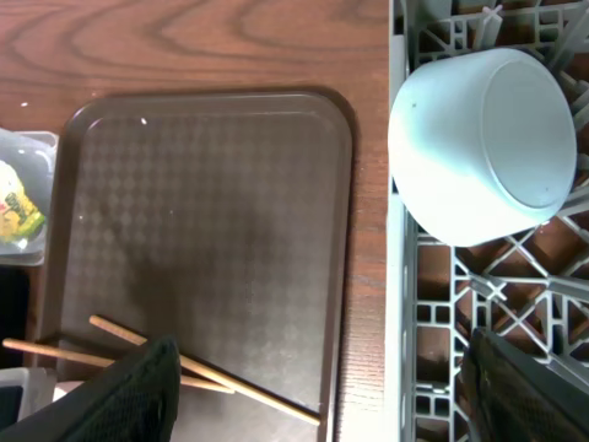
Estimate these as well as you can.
**Tell me the width of the light blue bowl in the real world. Use mm. Number only.**
109

**What distance separates the light blue bowl from the camera? Use mm. Number only.**
199

**Say the depth of the snack wrapper. Use mm. Number only.**
415

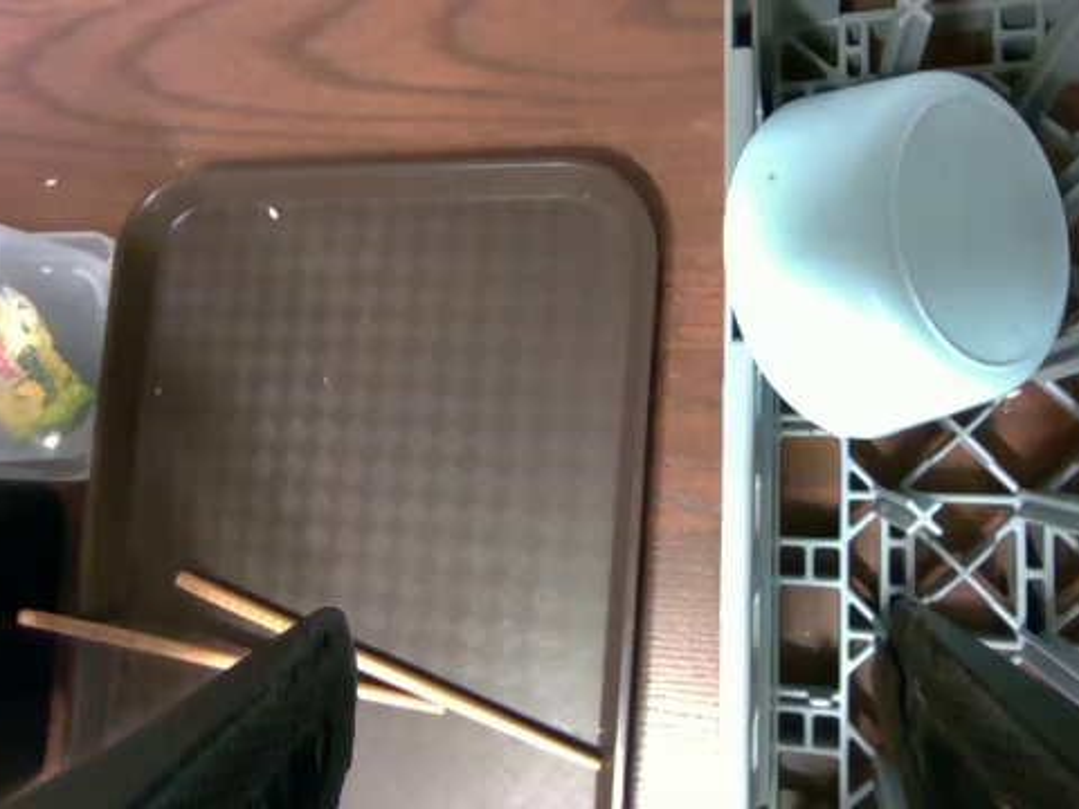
**What distance separates the light blue bowl from the camera? Use mm. Number only.**
198

**Say the depth of the rack. Use mm. Number only.**
244

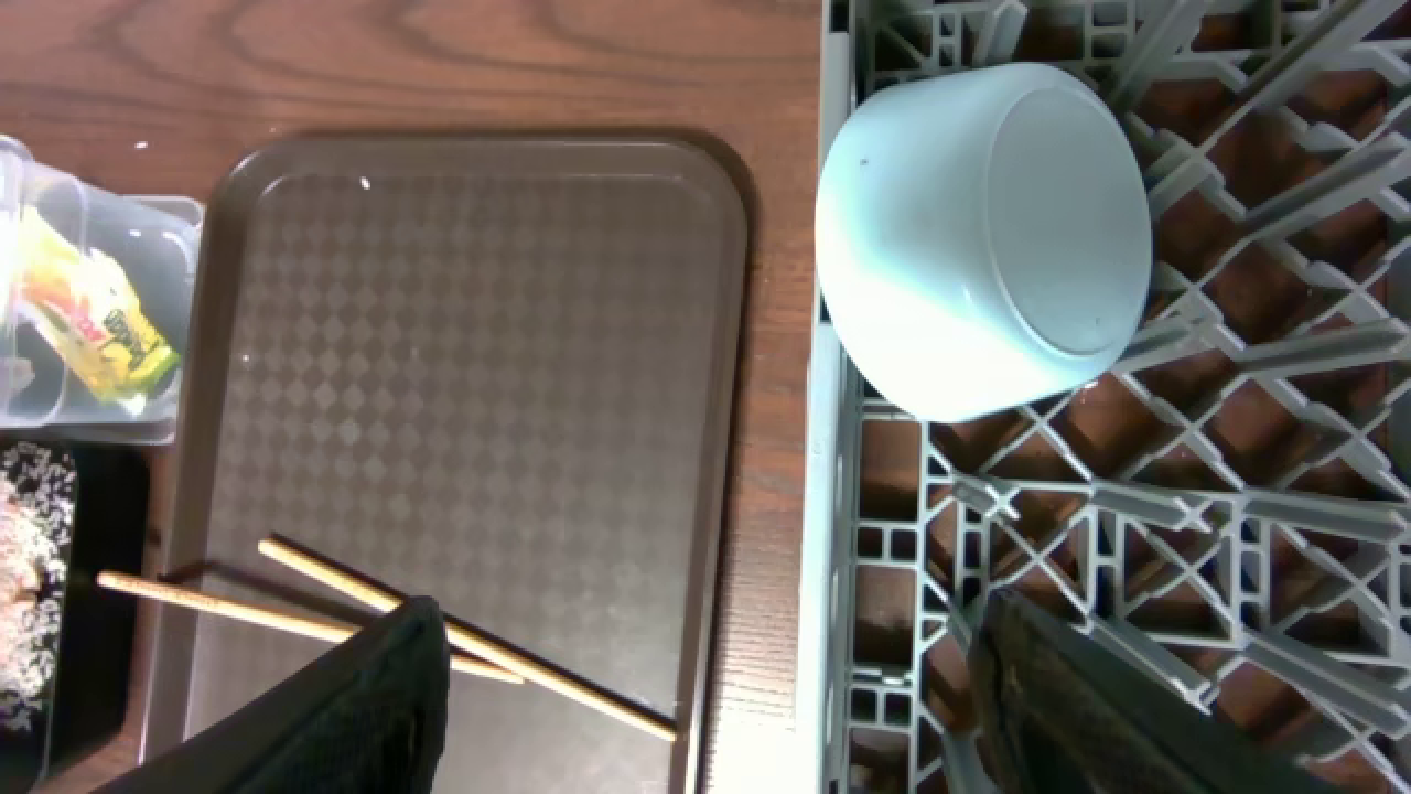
**What distance separates the upturned light blue bowl from the camera? Use mm. Number only.**
197

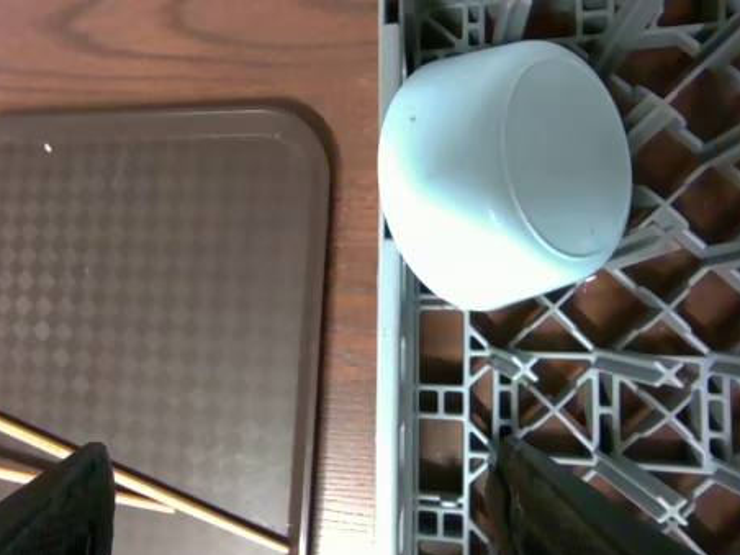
**What distance separates the light blue bowl from the camera? Use mm. Number only.**
195

